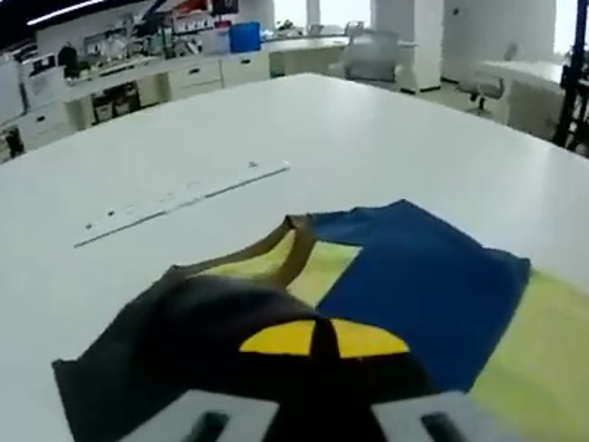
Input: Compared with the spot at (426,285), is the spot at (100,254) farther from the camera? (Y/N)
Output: Y
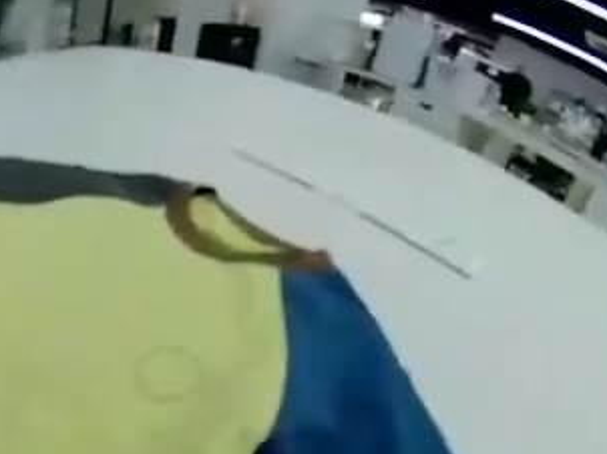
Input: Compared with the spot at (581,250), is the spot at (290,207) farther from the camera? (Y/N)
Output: N
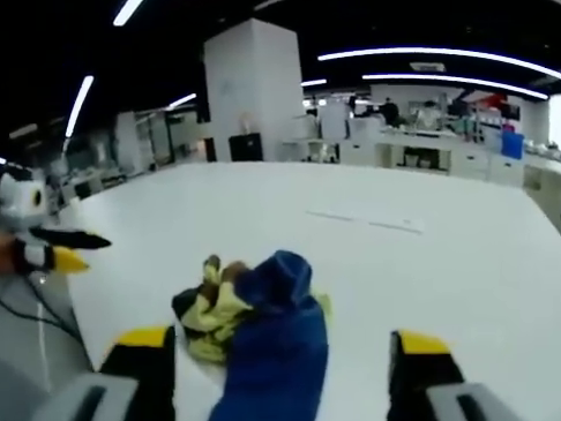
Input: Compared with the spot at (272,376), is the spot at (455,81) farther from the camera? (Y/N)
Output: Y
